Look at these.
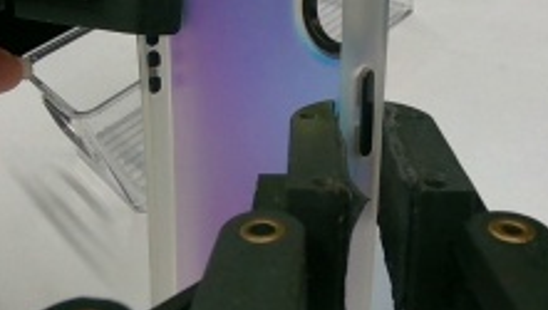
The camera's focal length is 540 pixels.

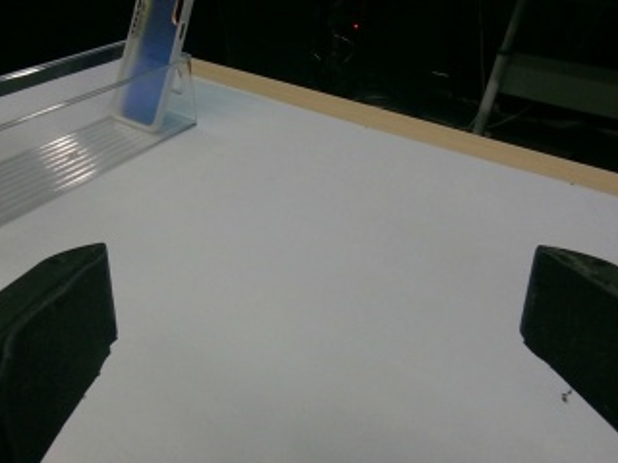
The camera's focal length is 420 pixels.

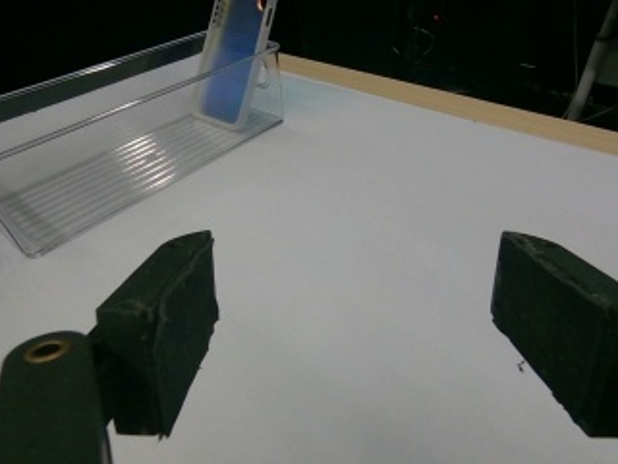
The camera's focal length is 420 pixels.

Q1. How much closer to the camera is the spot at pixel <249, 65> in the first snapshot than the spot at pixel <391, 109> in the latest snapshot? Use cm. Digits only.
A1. 31.0

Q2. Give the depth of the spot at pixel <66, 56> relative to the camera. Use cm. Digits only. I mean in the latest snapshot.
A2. 70.8

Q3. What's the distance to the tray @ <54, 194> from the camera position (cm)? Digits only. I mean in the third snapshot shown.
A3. 33.7

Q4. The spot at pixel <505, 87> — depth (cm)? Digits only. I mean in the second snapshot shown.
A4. 159.2

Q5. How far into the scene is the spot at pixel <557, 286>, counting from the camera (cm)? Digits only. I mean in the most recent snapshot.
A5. 7.5

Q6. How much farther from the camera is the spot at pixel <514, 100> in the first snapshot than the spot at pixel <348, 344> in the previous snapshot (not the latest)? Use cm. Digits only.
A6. 5.3

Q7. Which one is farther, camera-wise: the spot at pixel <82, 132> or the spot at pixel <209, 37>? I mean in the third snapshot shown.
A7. spot at pixel <209, 37>

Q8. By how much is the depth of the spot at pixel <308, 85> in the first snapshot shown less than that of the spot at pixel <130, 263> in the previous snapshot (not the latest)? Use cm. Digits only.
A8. 17.4

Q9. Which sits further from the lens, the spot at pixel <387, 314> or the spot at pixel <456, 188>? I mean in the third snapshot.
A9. spot at pixel <456, 188>

